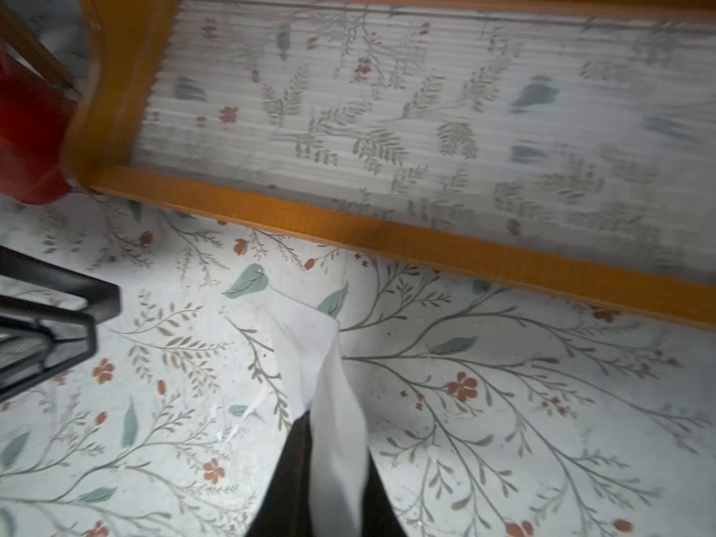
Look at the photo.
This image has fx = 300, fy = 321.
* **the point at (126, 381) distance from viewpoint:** 20 cm
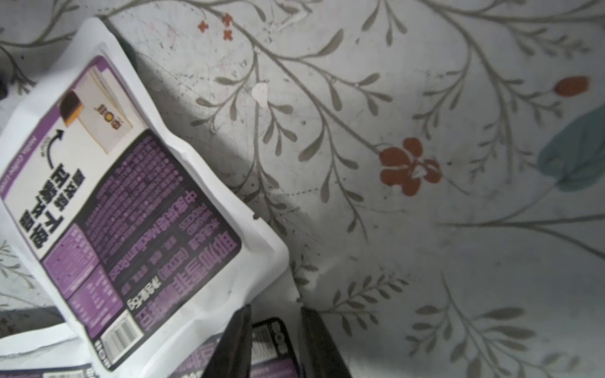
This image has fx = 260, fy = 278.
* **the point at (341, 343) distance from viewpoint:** 8 cm
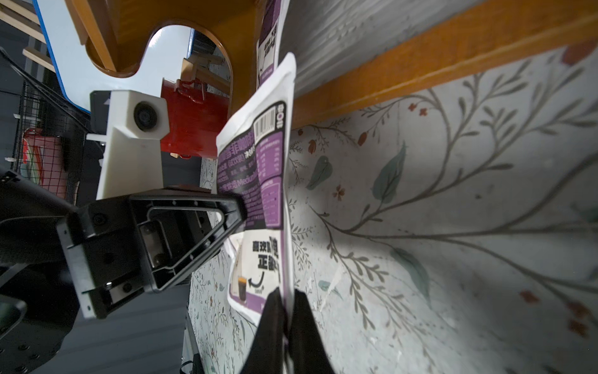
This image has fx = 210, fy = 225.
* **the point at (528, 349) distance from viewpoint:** 8 cm
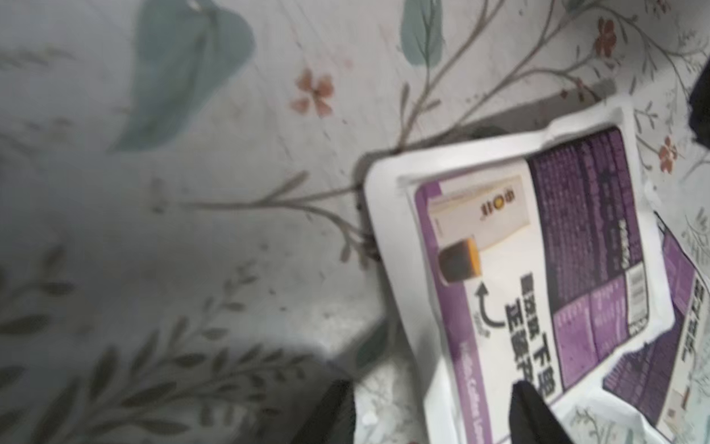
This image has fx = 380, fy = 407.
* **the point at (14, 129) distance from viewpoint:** 7 cm
